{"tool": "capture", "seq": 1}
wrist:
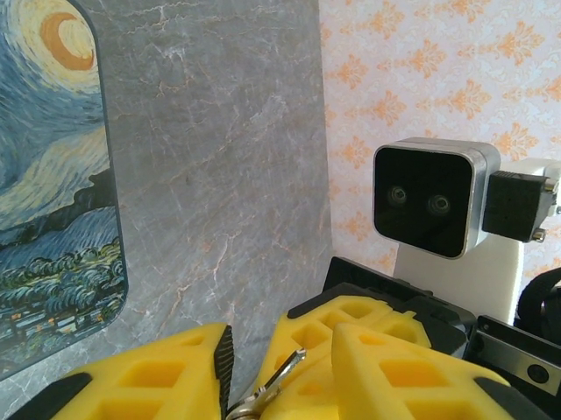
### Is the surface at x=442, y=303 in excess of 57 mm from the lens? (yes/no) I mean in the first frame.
yes

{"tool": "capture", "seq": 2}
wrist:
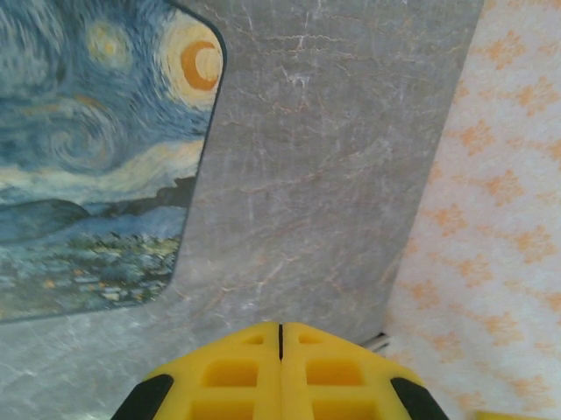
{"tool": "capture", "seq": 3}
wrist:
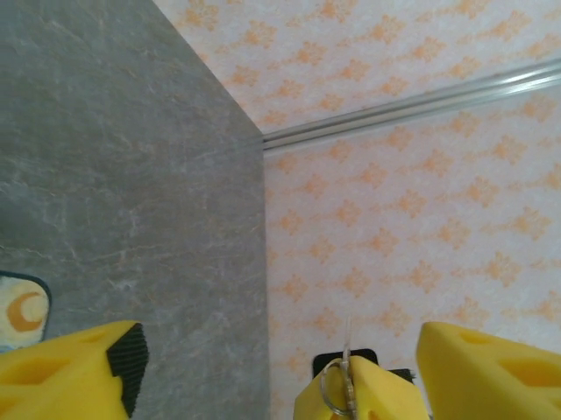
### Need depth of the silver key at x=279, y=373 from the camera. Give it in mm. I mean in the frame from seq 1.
~95 mm

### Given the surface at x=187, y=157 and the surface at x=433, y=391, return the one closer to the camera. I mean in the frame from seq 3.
the surface at x=433, y=391

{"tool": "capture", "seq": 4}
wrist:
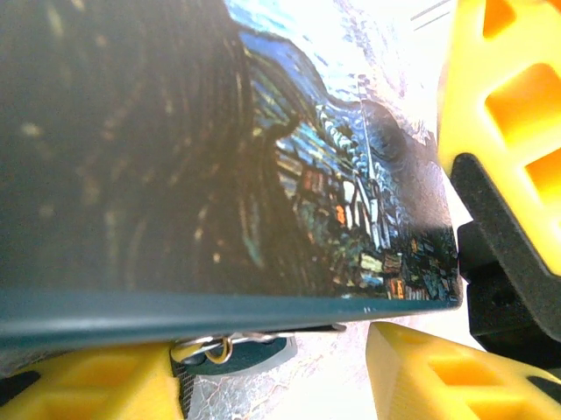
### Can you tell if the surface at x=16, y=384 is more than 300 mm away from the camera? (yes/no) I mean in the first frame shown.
no

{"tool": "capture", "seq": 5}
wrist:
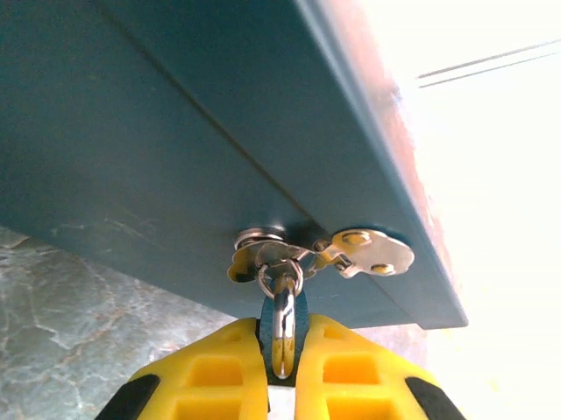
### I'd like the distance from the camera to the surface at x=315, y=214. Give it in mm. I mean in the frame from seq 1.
~549 mm

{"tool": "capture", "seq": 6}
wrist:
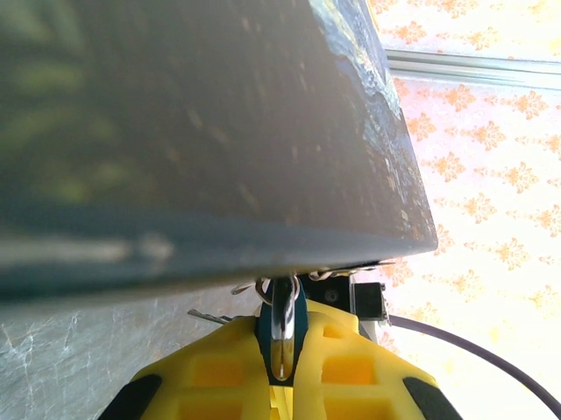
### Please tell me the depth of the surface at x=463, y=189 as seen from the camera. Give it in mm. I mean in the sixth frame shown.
~637 mm

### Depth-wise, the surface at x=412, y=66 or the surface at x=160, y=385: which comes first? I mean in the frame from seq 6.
the surface at x=160, y=385

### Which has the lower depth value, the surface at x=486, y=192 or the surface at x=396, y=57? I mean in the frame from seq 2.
the surface at x=396, y=57

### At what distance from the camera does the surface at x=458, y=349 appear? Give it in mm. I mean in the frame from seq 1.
~108 mm

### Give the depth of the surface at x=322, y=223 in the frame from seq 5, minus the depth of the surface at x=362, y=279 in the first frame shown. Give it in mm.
-83 mm

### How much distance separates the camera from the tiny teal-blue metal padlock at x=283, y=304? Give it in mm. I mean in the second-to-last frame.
~74 mm

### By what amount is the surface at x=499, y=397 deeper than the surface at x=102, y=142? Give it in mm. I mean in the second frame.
~406 mm

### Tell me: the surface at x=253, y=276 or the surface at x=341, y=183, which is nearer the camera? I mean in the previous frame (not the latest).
the surface at x=341, y=183

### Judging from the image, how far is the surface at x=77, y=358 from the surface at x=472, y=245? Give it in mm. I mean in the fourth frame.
~118 mm

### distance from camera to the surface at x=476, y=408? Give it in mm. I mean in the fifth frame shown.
~527 mm

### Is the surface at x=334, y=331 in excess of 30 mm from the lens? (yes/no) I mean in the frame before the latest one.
yes

